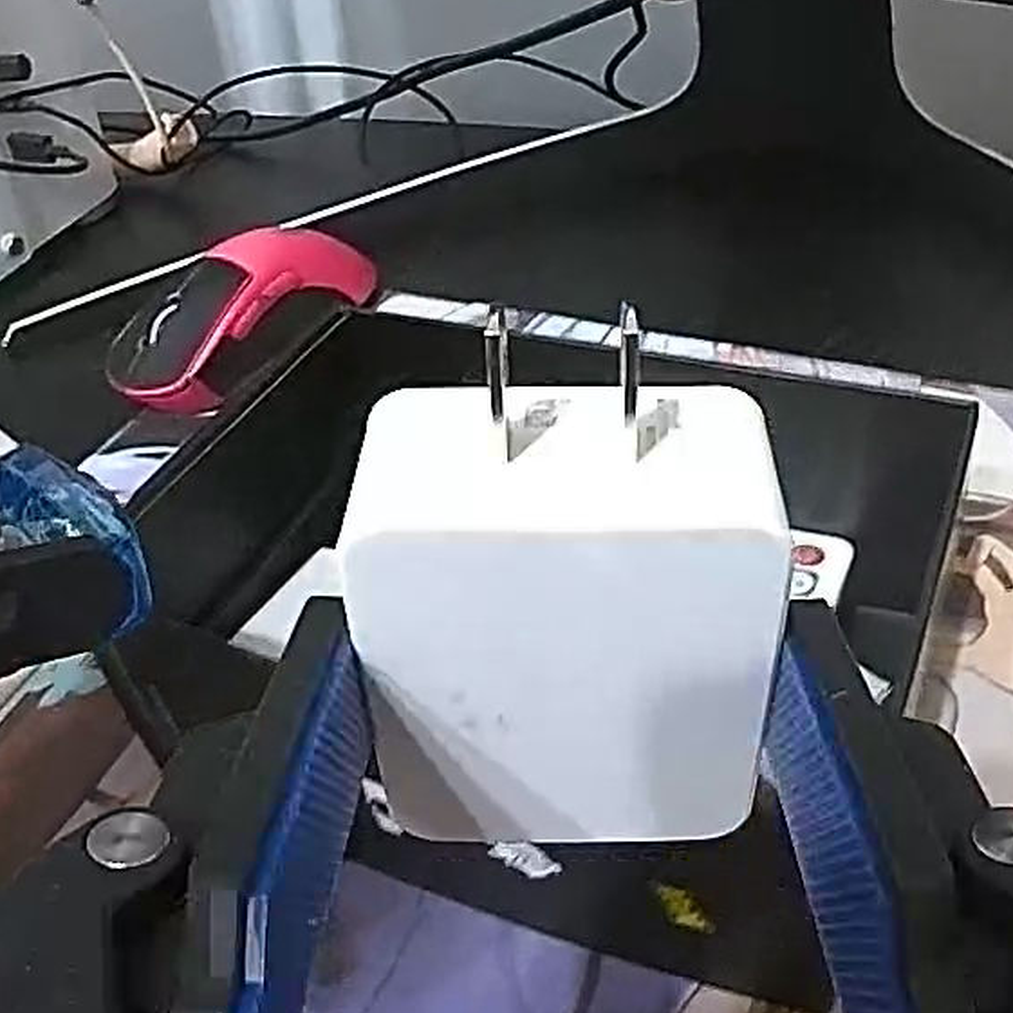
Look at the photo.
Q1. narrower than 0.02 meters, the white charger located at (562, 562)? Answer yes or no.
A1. no

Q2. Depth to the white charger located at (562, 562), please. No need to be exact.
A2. 10 centimeters

